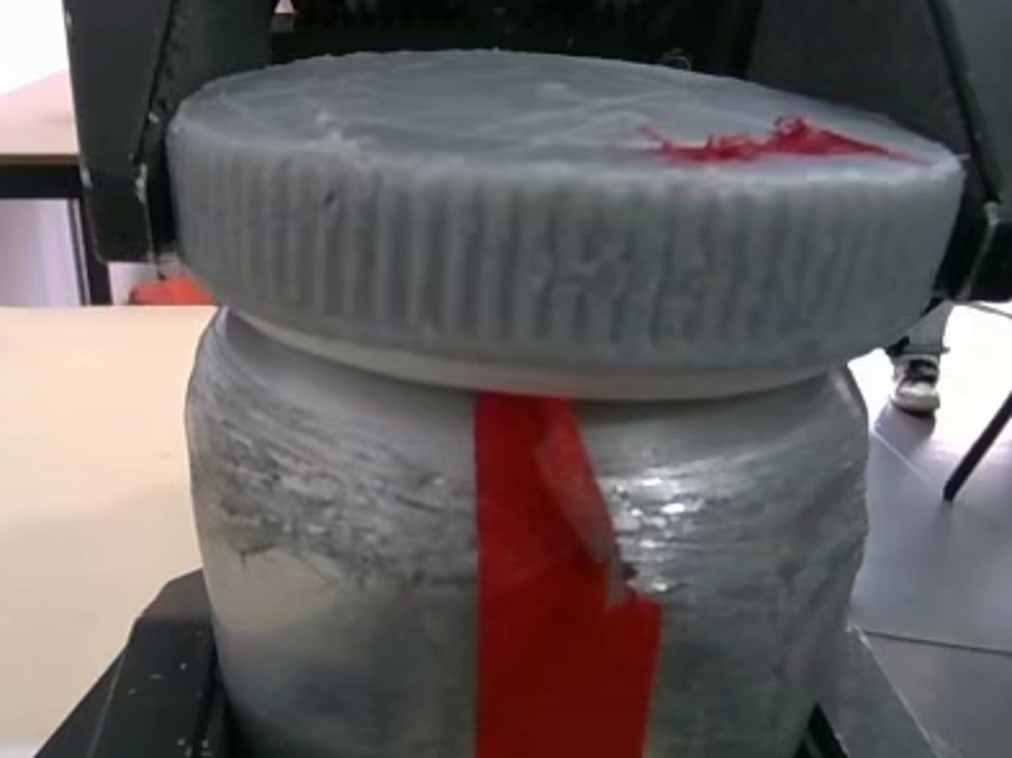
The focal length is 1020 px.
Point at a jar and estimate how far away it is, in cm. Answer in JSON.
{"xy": [525, 756], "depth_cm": 5.9}
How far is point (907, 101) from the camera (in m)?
0.069
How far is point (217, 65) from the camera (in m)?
0.078
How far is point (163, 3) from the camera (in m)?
0.068
